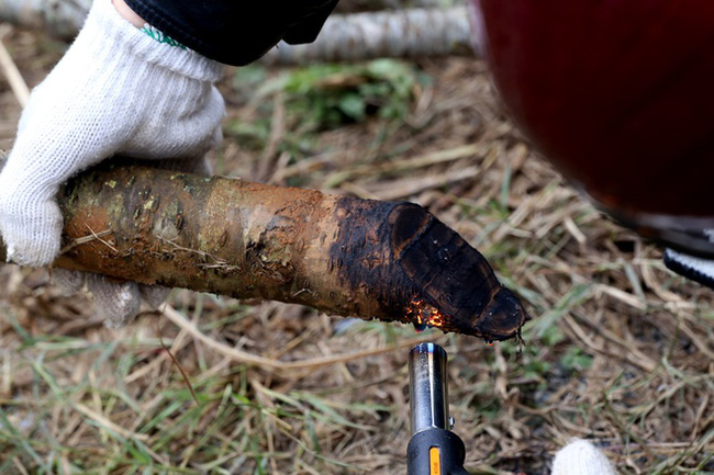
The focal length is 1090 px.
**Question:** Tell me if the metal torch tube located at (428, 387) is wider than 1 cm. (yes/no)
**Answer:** yes

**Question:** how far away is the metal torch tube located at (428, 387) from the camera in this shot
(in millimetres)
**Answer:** 788

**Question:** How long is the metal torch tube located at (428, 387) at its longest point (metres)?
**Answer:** 0.061

